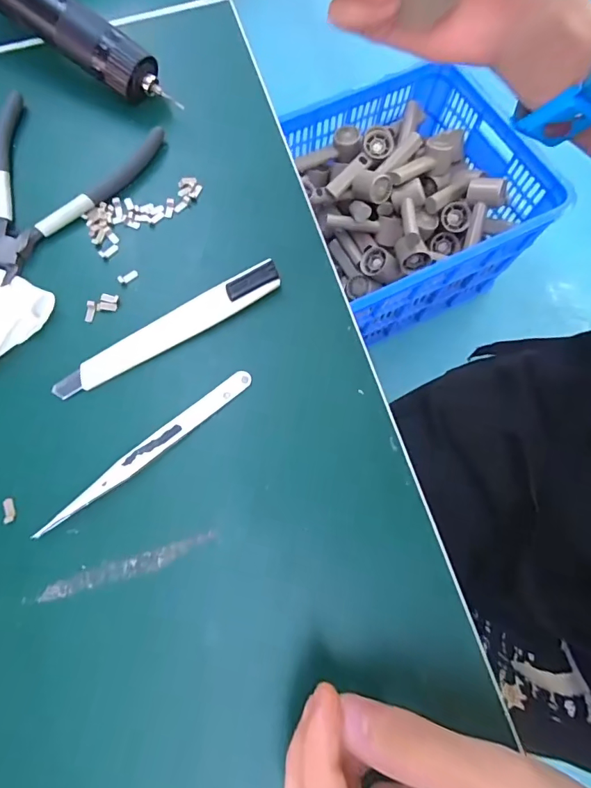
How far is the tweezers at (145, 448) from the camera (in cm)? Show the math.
Opposite edges: (32, 538), (249, 374)
Real size across the line of sight ≈ 14.3 cm
Size in pixels = √((249 − 32)² + (538 − 374)²) = 272 px
Focal length ≈ 460 px
Depth = focal length × real size / size in pixels = 460 × 14.3 / 272 = 24.2 cm
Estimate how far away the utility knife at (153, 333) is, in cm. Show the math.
Opposite edges: (55, 395), (277, 272)
Real size across the line of sight ≈ 14.6 cm
Size in pixels = √((277 − 55)² + (395 − 272)²) = 254 px
Depth = focal length × real size / size in pixels = 460 × 14.6 / 254 = 26.4 cm
